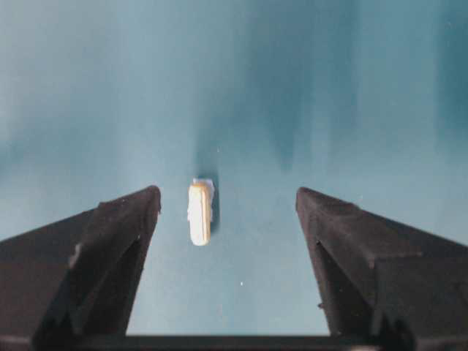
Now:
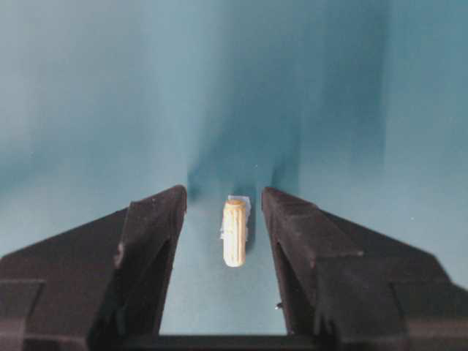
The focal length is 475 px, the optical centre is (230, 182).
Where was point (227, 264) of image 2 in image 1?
[194, 243]
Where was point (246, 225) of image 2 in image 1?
[211, 207]
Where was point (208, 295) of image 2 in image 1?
[176, 273]
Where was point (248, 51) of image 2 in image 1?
[207, 43]
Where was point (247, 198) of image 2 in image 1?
[211, 180]
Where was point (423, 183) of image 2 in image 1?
[372, 165]
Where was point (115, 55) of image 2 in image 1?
[82, 47]
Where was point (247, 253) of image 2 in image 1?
[212, 233]
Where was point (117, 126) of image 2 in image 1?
[86, 115]
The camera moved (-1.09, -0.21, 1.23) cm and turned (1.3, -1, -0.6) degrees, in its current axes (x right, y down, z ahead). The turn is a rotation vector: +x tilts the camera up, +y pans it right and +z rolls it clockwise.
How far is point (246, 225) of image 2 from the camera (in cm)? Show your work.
In image 1: (211, 207)
Lens distortion: small
With the camera's turn undone = (211, 207) rotated by (-1.3, 1, 0.6) degrees = (219, 218)
Disparity in x = 219 - 246 = -27 px
Pixels from centre = 219 - 230 = -11 px
Depth = (focal length * move right - pixels from centre * move ahead) / disparity = (475 * (-1.09) - (-11) * 1.23) / (-27) = (-517.75 - (-13.53)) / (-27) = -504.22 / (-27) = 18.7 cm
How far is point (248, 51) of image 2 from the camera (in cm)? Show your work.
In image 1: (207, 43)
Lens distortion: small
With the camera's turn undone = (207, 43) rotated by (-1.3, 1, 0.6) degrees = (217, 55)
Disparity in x = 217 - 248 = -31 px
Pixels from centre = 217 - 230 = -13 px
Depth = (focal length * move right - pixels from centre * move ahead) / disparity = (475 * (-1.09) - (-13) * 1.23) / (-31) = (-517.75 - (-15.99)) / (-31) = -501.76 / (-31) = 16.2 cm
